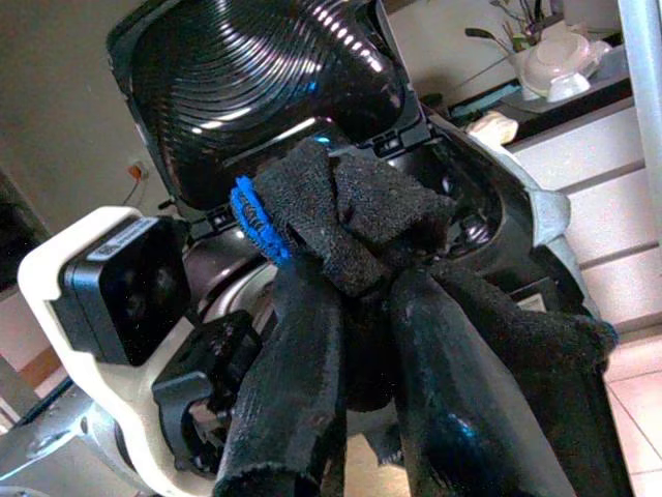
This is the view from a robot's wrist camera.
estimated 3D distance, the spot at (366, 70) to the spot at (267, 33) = 6.3 inches
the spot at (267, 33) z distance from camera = 24.8 inches
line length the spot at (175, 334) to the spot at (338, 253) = 3.7 inches
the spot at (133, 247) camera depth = 5.1 inches
